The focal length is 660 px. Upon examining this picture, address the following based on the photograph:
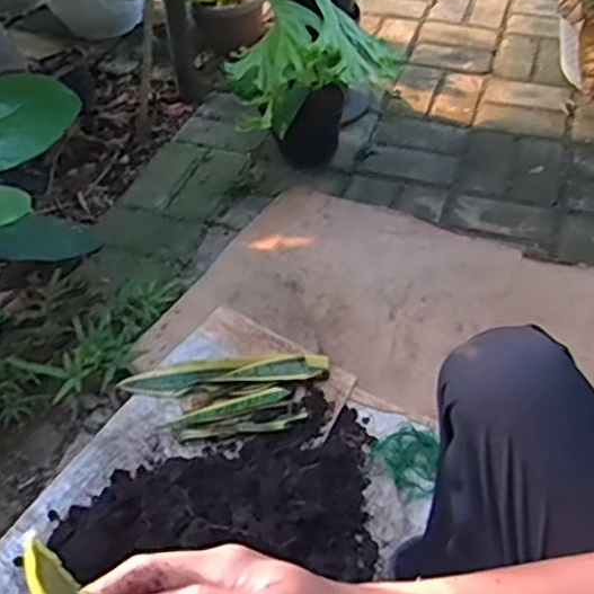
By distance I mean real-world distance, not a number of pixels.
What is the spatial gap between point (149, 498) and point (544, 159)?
3.102ft

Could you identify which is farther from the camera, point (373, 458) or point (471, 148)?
point (471, 148)

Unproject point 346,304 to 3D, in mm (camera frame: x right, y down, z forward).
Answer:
(83, 11, 1084)

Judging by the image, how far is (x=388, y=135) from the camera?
4.563ft

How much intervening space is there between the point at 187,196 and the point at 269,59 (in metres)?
0.353

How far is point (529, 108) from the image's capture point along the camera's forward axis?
1410 millimetres

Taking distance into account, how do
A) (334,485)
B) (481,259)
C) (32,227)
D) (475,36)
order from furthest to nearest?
(475,36), (481,259), (32,227), (334,485)

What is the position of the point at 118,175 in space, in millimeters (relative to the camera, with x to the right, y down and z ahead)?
(-356, -253, 1407)

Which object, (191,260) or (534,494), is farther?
(191,260)

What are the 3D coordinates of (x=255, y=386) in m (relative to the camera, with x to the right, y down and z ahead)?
(-0.056, 0.126, 1.008)

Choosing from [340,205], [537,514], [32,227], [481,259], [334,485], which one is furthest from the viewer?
[340,205]

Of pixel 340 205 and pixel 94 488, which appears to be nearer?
pixel 94 488

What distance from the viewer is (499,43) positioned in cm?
158.7

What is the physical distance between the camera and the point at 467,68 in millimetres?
1537

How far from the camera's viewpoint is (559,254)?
1124mm

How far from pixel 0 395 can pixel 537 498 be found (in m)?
0.833

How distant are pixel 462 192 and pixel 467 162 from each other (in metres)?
0.090

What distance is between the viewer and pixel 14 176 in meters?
1.410

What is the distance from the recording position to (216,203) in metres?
1.299

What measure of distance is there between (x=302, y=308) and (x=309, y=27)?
46.0cm

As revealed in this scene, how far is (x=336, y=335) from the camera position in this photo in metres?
1.060

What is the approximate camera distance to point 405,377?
3.285ft

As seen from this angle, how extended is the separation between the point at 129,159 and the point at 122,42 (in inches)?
17.37
